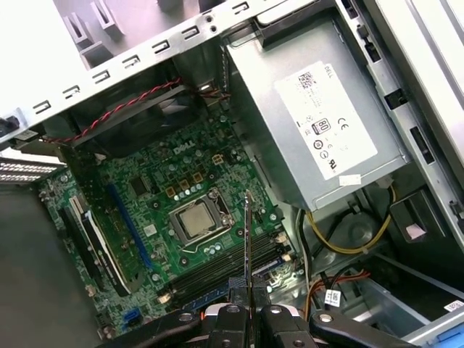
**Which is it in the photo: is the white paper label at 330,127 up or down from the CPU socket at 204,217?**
up

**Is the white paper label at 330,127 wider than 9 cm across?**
no

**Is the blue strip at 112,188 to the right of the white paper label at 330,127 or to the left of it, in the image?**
left

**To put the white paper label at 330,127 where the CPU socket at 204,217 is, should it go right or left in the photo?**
left

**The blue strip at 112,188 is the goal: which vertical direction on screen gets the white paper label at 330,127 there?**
down

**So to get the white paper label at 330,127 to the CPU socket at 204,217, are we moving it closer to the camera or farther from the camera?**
farther

